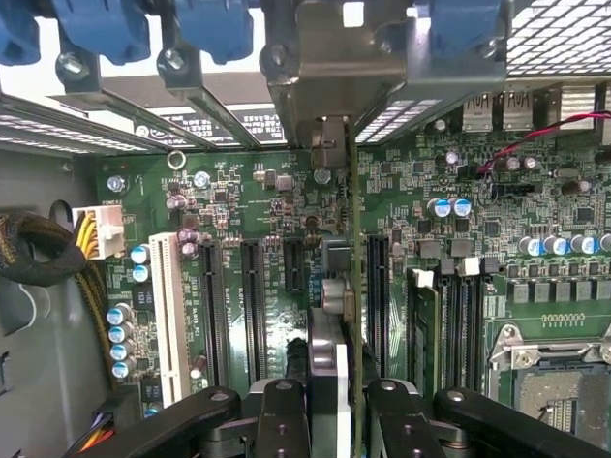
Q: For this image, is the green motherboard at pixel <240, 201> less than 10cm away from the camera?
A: no
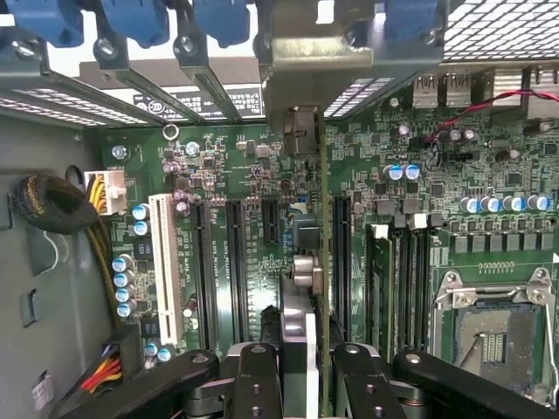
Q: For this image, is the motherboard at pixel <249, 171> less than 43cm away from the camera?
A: yes
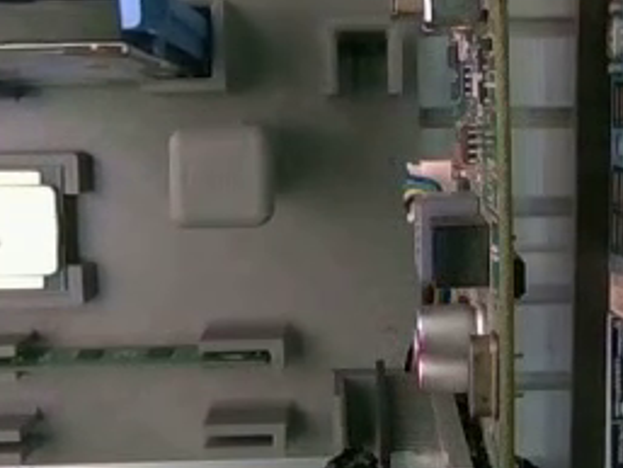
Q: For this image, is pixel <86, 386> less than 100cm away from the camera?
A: yes
